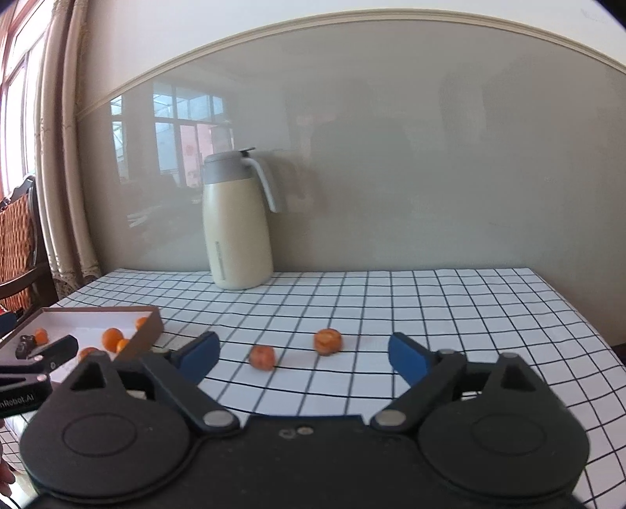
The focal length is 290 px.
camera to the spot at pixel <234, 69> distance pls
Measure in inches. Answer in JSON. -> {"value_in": 21.0}
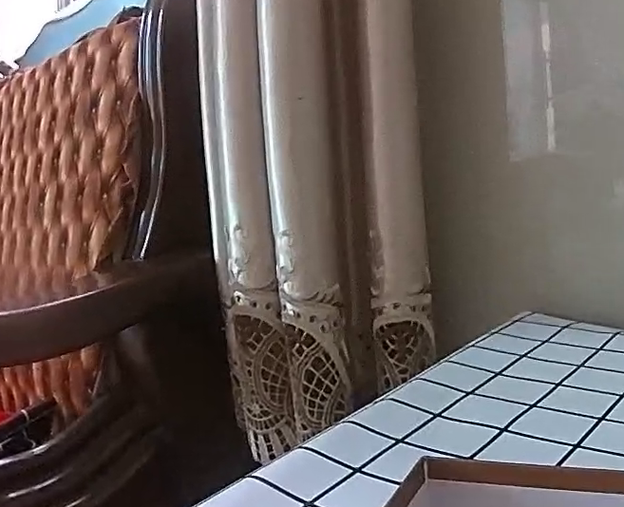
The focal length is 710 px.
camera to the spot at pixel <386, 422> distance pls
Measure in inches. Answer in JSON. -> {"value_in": 16.8}
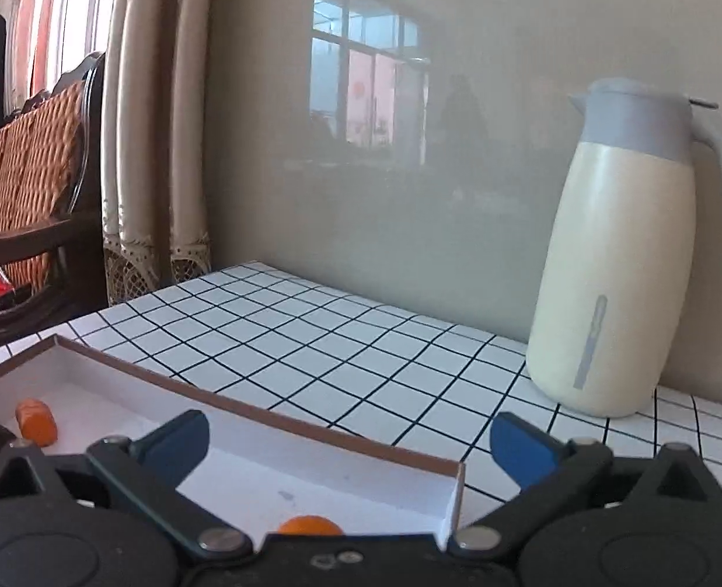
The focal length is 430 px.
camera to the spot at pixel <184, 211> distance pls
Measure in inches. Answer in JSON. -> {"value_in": 24.7}
